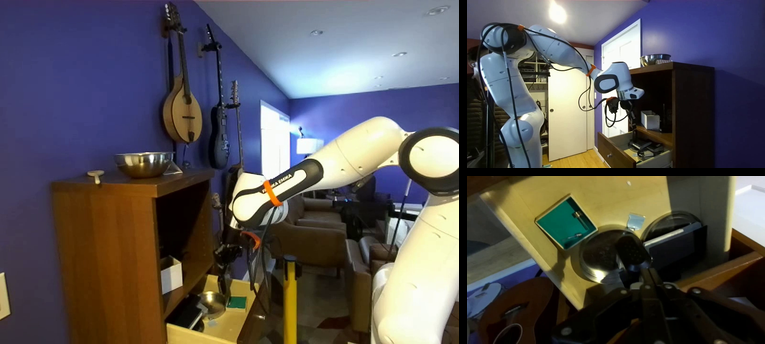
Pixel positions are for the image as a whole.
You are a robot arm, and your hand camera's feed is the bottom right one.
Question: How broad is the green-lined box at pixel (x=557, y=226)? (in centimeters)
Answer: Around 6.9 centimeters

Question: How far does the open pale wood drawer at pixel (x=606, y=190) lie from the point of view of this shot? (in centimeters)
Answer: Around 27.6 centimeters

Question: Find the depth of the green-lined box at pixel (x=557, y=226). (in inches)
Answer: Around 11.4 inches

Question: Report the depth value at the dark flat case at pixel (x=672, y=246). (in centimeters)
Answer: Around 32.3 centimeters

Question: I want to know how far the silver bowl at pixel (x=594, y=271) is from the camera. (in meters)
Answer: Around 0.358 meters

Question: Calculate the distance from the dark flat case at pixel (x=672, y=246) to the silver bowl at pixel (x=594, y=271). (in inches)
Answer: Around 6.4 inches

